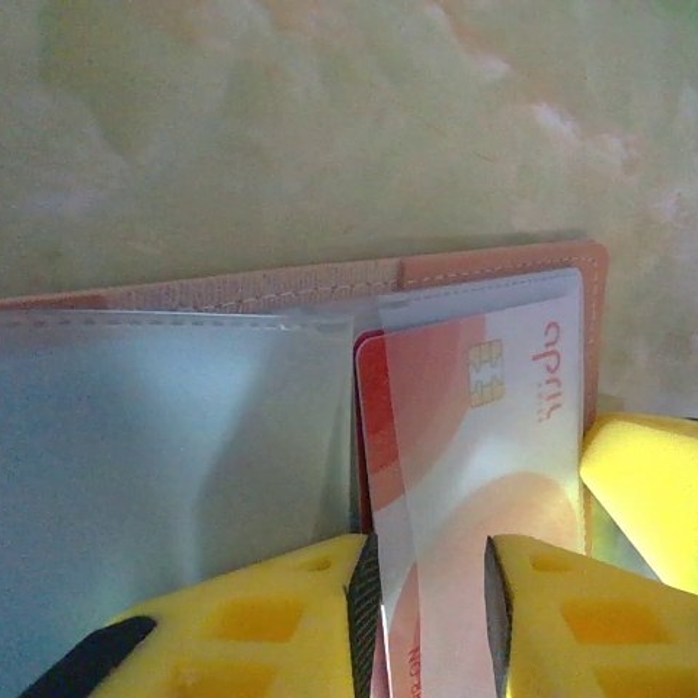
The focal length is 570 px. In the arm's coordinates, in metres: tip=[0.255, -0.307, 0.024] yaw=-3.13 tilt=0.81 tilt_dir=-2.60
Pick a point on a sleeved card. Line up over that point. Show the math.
Sleeved card: at (467, 420)
Going straight down, the gripper lands at: (405, 514)
Offset right in the picture ≈ 0.014 m
Offset up in the picture ≈ 0.015 m
Picture right, in the arm's axes = (cos(yaw), sin(yaw)) = (cos(-3.13), sin(-3.13)) = (-1.000, -0.012)
Picture up, in the arm's axes = (-sin(yaw), cos(yaw)) = (0.012, -1.000)
Move = offset right · picture right + offset up · picture up = 0.014 · (-1.000, -0.012) + 0.015 · (0.012, -1.000) = (-0.014, -0.015) m
Goal = tip + move = (0.255, -0.307) + (-0.014, -0.015) = (0.241, -0.322) m
Distance to move = √((-0.014)² + (-0.015)²) = 0.021 m
Already lined up (within 0.02 m)? 0.021 ≥ 0.02, so no
